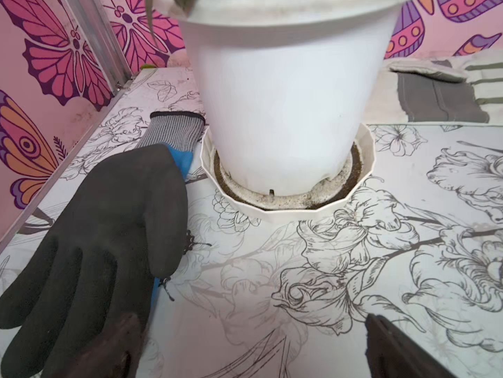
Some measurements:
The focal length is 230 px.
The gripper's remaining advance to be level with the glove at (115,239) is 8 centimeters.
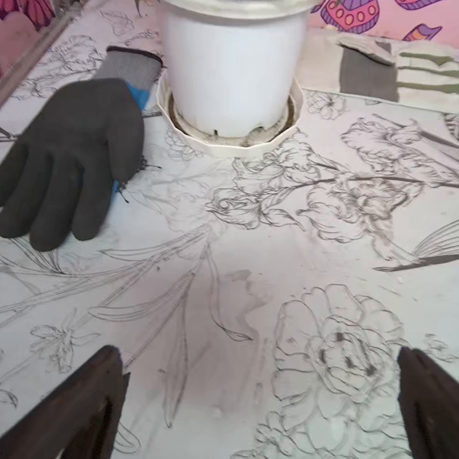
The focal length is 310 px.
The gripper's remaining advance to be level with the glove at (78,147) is 21 centimeters.
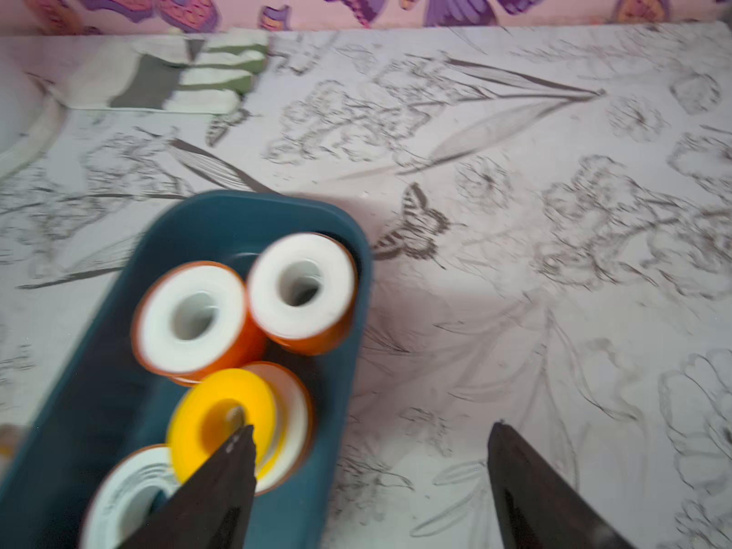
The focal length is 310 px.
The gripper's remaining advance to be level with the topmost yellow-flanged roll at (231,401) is 6 centimeters.
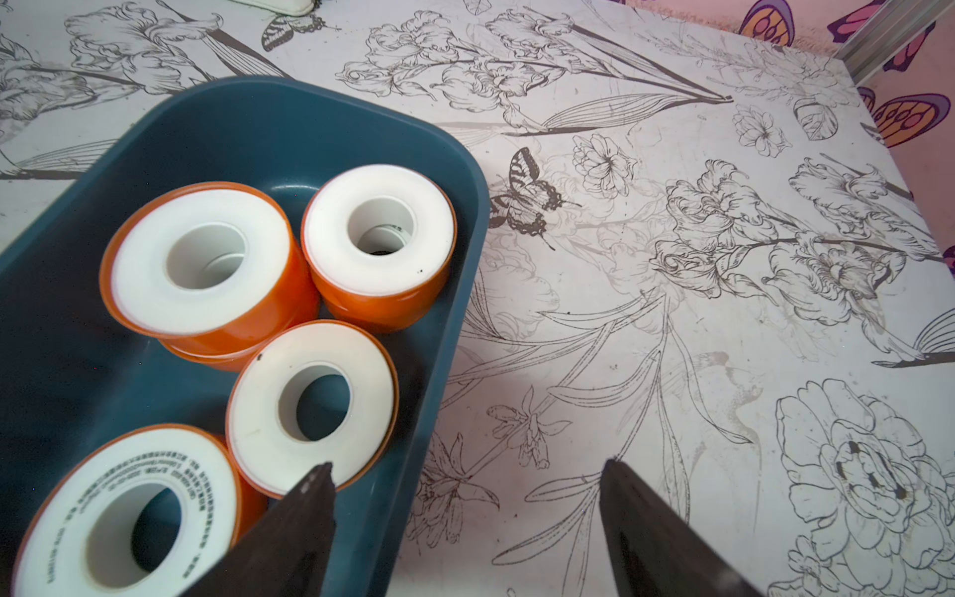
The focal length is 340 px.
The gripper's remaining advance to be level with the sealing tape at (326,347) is 7 centimeters.
